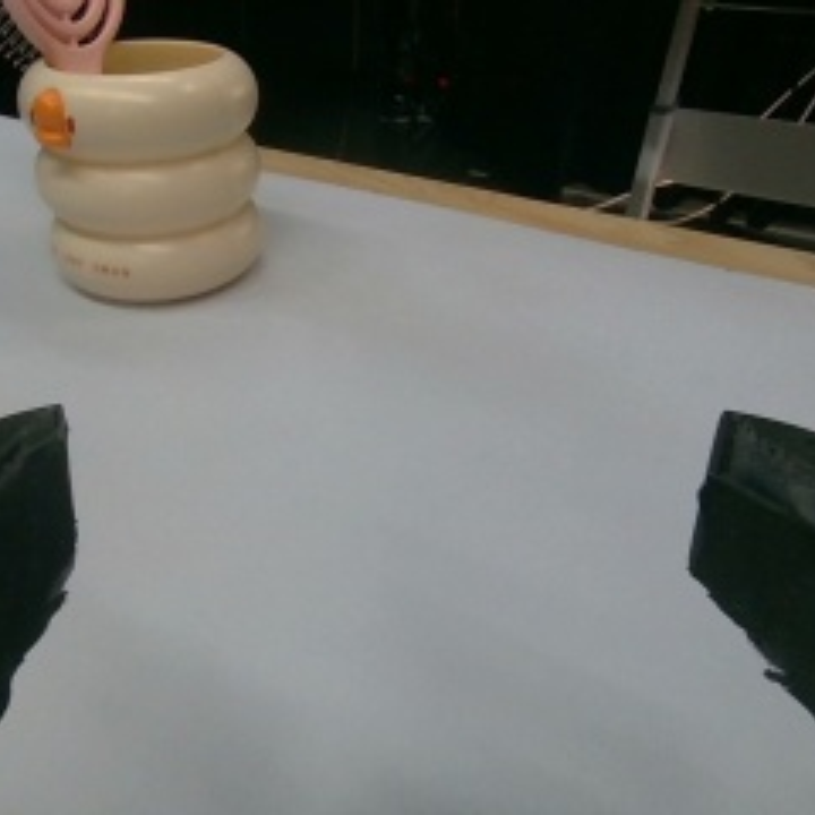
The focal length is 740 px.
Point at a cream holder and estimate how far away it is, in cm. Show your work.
Position in the image: (147, 185)
Edges: (37, 174), (258, 168)
Span in pixels = √((258 − 37)² + (174 − 168)²) = 221 px
Actual span ≈ 9.5 cm
Distance from the camera = focal length × actual span ÷ span in pixels = 740 × 9.5 ÷ 221 = 31.8 cm
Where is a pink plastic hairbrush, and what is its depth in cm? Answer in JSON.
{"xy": [83, 35], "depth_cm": 30.8}
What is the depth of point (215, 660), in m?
0.188
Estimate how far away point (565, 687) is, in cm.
18.0
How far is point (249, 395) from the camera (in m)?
0.283
